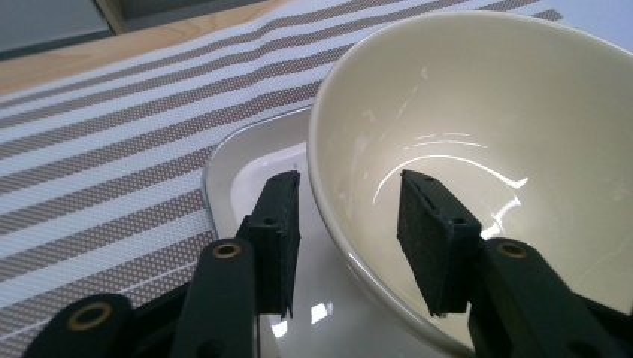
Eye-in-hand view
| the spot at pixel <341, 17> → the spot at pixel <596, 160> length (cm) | 17.7 |
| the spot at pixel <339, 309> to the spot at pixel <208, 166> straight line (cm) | 8.3 |
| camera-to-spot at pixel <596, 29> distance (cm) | 22.5 |
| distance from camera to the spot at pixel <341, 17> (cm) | 22.9 |
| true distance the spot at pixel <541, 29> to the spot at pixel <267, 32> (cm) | 16.1 |
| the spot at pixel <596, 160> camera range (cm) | 11.9 |
